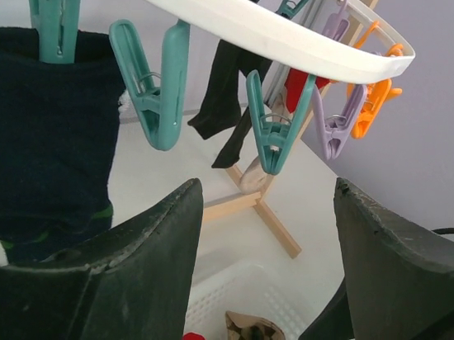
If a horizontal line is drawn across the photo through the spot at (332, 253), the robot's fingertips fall above it.
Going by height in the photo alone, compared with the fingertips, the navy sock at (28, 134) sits higher.
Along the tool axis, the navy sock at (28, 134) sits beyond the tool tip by 5 centimeters.
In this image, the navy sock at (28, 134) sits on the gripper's left.
